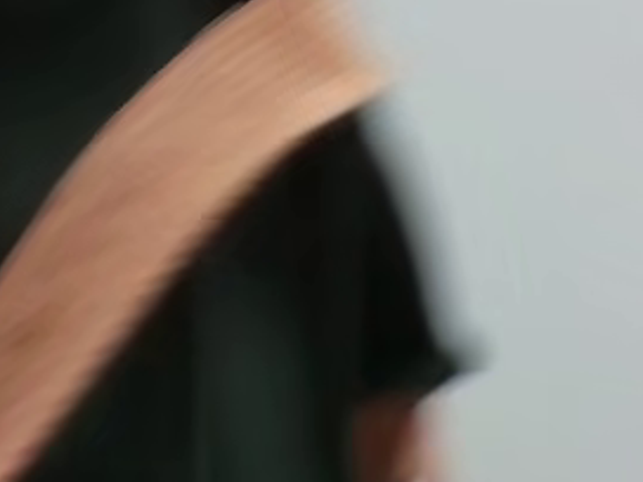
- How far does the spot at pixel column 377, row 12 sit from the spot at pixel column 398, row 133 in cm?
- Somewhere around 7.0cm.
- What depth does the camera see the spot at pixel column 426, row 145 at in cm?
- It's about 71.3cm away.
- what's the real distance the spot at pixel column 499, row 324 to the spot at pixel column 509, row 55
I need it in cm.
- Roughly 14.4cm.
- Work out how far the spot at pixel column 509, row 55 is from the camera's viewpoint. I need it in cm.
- 72.7cm.
